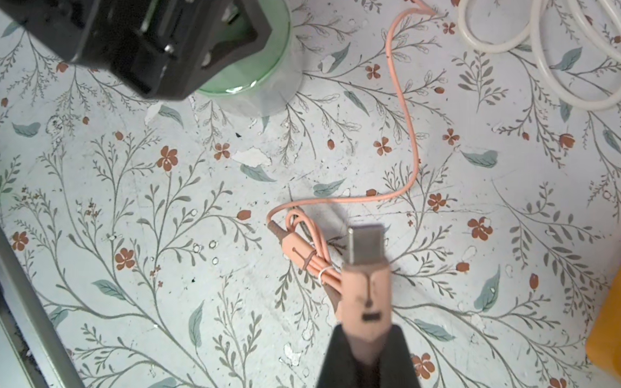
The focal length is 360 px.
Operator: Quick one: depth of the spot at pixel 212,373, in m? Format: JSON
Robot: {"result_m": 0.289}
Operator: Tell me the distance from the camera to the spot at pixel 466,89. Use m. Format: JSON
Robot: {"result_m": 0.275}
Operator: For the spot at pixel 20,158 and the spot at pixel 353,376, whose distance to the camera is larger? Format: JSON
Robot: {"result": "spot at pixel 20,158"}
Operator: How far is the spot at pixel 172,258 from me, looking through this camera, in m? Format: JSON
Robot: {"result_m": 0.310}
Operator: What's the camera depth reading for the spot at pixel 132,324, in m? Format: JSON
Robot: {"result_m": 0.308}
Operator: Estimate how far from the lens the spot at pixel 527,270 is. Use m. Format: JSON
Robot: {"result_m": 0.246}
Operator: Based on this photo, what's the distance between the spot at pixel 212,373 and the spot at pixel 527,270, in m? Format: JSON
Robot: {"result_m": 0.233}
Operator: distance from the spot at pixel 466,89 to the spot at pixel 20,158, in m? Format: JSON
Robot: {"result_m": 0.387}
